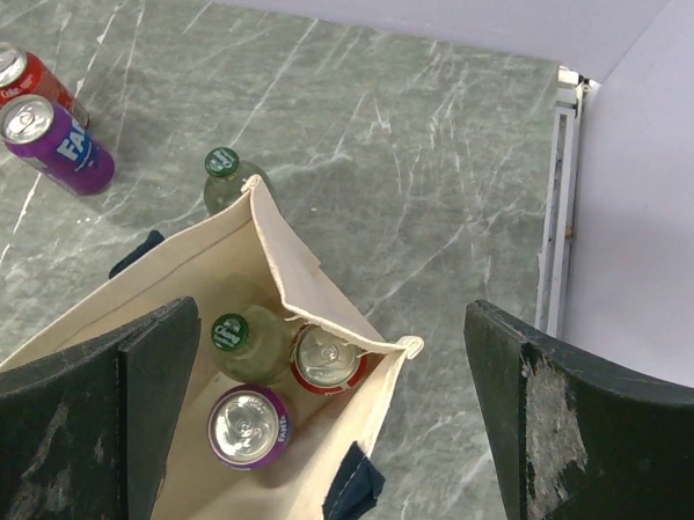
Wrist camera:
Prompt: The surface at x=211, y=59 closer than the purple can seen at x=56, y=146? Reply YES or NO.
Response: NO

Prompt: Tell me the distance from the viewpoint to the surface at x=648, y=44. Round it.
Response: Looks like 48 cm.

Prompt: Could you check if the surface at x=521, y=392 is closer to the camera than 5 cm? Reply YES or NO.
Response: NO

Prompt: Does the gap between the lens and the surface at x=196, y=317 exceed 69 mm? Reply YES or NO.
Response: YES

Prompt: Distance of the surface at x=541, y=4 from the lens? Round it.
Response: Roughly 51 cm.

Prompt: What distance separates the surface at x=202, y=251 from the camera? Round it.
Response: Depth: 27 cm.

